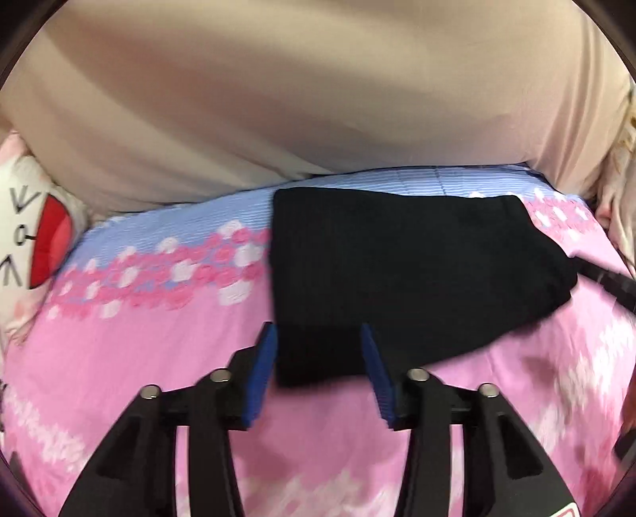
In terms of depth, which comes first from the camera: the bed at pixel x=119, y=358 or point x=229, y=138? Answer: The bed at pixel x=119, y=358.
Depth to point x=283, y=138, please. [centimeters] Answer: 26 cm.
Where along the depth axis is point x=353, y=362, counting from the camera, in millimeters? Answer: Approximately 150 mm.
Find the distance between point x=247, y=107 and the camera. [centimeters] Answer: I'd say 21 cm.
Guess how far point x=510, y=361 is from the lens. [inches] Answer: Looks like 6 in.
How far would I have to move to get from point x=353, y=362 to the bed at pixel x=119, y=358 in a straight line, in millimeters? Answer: It comes to 236 mm.
